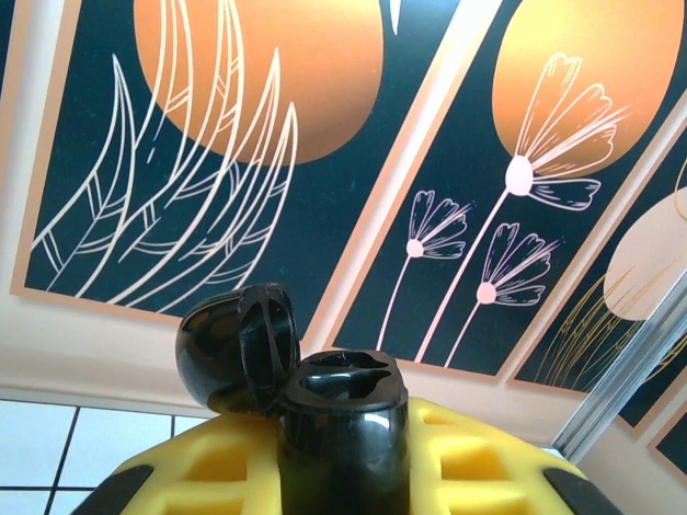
[request] For this image, is the charging case at (342, 416) less than 10 centimeters away from the camera? Return JSON.
[reply] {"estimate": true}
[request] How far is the point at (318, 425) from me, looking through this camera (centimeters)? Return JSON.
[reply] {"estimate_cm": 6.1}
[request] Check whether the distance from the camera to the painted wall panel at (267, 83) exceeds 20 centimeters. Return JSON.
[reply] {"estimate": true}
[request] Estimate the distance from the camera to the point at (203, 232). Give it in centimeters. Return JSON.
[reply] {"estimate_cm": 46.0}
[request] Kindly provide the distance between the charging case at (342, 416) and the point at (626, 496). Give it in centimeters. Return JSON.
[reply] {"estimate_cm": 93.9}
